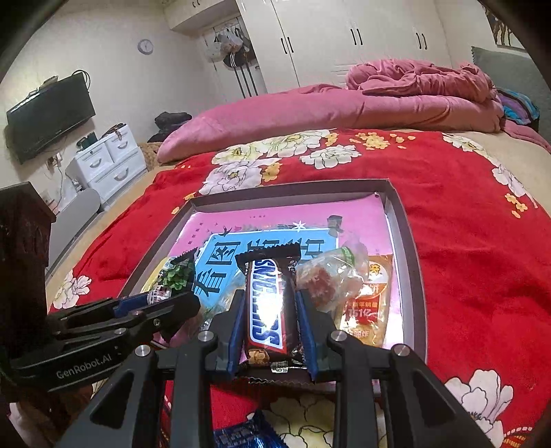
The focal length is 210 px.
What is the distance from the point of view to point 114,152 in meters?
1.12

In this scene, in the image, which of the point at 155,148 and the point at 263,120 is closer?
the point at 263,120

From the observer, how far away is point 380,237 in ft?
0.65

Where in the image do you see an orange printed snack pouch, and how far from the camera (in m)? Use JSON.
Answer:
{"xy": [370, 310], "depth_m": 0.127}

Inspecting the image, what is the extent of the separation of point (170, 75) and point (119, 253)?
9.005ft

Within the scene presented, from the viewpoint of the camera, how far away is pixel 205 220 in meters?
0.32

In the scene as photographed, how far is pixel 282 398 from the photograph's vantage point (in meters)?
0.12

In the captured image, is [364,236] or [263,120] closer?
[364,236]

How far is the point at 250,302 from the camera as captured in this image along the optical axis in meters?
0.10

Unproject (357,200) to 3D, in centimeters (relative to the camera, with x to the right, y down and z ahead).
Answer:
(10.6, -5.2, 24.6)

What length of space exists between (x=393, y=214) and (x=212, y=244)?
0.740 ft

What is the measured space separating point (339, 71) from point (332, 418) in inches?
105.94

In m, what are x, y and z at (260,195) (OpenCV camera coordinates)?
(-0.017, -0.065, 0.296)

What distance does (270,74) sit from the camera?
194.3 centimetres

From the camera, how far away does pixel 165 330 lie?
12.8 centimetres

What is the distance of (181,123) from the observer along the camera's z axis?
182.8 centimetres

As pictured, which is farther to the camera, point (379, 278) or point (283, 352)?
point (379, 278)

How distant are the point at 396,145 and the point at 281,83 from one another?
7.840 ft

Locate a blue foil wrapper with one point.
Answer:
(241, 435)
